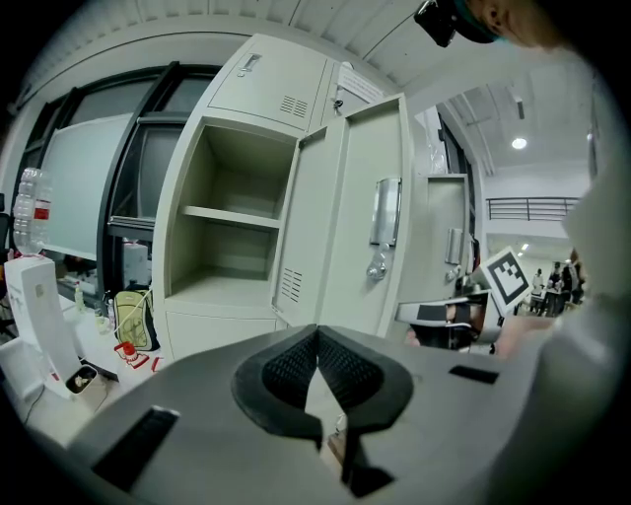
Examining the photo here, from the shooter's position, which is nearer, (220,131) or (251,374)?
(251,374)

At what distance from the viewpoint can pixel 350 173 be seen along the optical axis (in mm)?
223

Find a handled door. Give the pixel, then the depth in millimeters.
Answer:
(365, 217), 196 millimeters

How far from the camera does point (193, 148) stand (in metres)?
0.242

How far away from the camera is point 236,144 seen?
0.348 meters

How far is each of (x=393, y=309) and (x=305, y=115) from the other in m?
0.476

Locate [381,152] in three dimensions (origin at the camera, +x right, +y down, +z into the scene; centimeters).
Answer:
(9.5, -14.3, 18.1)

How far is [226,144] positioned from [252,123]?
142 mm

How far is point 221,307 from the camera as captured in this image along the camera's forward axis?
286mm

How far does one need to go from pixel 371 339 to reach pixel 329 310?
15.2cm

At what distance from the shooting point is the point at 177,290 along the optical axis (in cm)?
29.1

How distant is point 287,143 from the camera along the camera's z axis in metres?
0.332

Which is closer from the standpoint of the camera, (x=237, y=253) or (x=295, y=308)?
(x=295, y=308)

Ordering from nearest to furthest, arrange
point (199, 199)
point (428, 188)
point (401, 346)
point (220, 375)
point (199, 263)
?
point (220, 375)
point (401, 346)
point (428, 188)
point (199, 199)
point (199, 263)

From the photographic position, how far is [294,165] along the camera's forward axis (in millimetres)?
322

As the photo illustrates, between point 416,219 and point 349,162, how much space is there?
0.279 m

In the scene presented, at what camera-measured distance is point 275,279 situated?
32.9cm

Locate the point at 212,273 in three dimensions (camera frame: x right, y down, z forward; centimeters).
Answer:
(-39.0, 8.6, 49.7)
